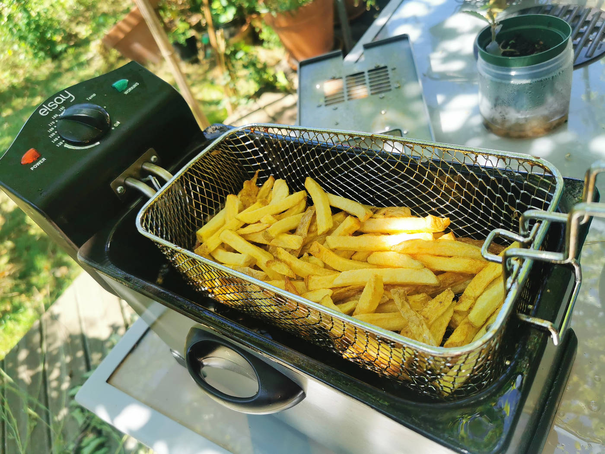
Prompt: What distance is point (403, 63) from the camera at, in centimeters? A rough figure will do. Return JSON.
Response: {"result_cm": 55}

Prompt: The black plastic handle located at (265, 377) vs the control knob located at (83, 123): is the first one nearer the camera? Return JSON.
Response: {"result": true}

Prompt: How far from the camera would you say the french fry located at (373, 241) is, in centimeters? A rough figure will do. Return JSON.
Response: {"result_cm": 35}

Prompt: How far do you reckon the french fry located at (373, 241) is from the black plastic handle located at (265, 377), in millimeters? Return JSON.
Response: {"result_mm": 104}

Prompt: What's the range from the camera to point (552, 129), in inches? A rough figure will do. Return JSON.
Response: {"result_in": 18}

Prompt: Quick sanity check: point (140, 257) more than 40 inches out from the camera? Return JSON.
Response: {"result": false}

